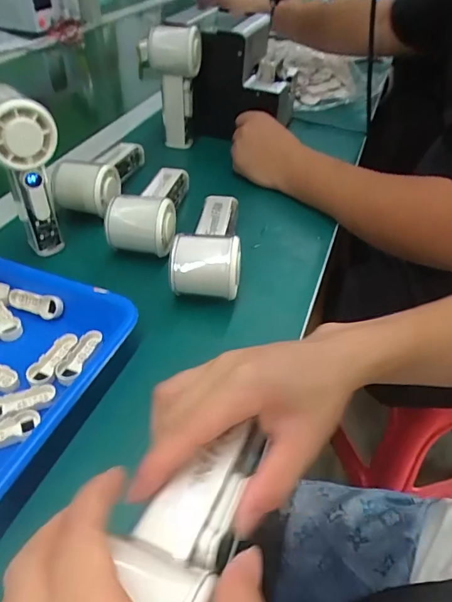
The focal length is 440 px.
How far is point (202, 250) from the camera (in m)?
0.416
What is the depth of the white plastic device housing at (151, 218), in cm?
48.0
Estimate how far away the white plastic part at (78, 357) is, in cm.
34.7
